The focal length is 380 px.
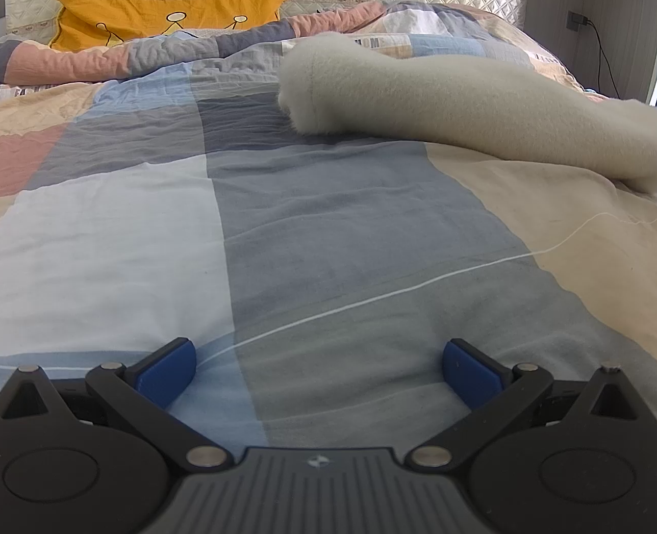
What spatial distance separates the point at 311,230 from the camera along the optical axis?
0.21 m

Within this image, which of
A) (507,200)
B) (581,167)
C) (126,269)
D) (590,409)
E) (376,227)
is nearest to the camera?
(590,409)

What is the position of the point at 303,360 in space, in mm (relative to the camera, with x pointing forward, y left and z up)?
(147, 10, -37)

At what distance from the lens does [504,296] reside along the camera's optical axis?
17.6 cm

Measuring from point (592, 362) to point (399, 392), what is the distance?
0.294 feet

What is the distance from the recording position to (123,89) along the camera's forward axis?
500 millimetres

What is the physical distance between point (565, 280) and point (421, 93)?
18.3 centimetres

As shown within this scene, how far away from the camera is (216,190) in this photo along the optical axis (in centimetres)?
24.1

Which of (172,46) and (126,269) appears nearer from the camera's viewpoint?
(126,269)

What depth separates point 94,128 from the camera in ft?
1.19

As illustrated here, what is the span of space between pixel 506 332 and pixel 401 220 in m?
0.09

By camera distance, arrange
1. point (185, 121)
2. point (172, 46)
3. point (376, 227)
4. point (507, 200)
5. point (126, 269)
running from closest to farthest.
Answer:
point (126, 269)
point (376, 227)
point (507, 200)
point (185, 121)
point (172, 46)

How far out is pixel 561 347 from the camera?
0.482 feet

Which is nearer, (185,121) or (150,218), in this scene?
(150,218)

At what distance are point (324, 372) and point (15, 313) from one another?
0.541ft

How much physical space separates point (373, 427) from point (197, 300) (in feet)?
0.32

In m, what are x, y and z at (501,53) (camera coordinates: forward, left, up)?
(0.684, -0.384, 0.465)

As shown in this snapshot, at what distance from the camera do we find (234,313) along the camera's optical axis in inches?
6.44

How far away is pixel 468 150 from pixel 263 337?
249 millimetres

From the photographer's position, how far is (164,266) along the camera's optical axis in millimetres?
184

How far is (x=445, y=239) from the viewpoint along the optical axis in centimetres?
21.0

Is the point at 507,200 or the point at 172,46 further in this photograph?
the point at 172,46

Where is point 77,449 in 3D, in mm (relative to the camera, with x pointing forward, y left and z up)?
(54, 46, -34)
